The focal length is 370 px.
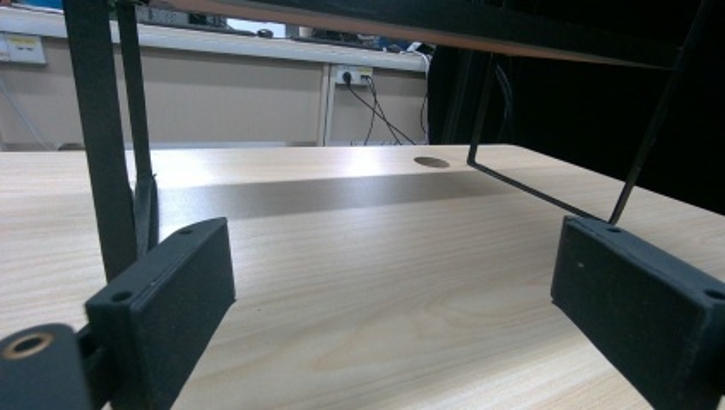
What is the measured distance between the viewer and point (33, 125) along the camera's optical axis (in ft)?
3.410

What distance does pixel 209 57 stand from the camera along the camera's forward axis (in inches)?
46.48

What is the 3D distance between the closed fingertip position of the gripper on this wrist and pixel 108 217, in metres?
0.143

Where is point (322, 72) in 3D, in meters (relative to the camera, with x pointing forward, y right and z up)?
(1.375, -0.147, 0.495)

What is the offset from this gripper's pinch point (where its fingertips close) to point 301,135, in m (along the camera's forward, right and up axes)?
(1.322, -0.242, 0.278)

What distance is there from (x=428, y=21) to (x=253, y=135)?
124.6 cm

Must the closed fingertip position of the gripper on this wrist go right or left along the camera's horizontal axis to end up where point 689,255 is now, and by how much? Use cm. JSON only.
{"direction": "right", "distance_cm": 21.9}

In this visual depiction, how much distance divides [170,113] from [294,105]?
0.420 m

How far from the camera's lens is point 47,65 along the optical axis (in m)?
1.007

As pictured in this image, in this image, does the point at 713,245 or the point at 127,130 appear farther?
the point at 127,130

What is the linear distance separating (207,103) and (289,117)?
0.945ft

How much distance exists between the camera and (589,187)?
0.388 meters

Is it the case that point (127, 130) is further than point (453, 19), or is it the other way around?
point (127, 130)

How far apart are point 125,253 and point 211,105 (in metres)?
1.177

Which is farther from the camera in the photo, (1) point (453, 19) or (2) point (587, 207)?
(2) point (587, 207)

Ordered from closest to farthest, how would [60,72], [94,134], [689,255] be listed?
[94,134], [689,255], [60,72]

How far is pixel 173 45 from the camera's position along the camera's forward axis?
3.618 feet

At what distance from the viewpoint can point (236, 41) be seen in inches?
46.59

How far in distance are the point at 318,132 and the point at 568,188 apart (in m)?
1.186

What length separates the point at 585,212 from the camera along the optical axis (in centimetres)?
31.3

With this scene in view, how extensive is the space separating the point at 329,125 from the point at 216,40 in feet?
1.619

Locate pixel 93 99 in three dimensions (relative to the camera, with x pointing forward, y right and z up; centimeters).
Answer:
(15.7, -11.4, 4.5)

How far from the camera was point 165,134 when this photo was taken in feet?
3.950

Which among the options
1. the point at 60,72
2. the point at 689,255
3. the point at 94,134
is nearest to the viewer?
the point at 94,134

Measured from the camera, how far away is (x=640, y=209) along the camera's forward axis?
339mm

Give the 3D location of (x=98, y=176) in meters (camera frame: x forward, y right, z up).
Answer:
(0.167, -0.120, 0.013)
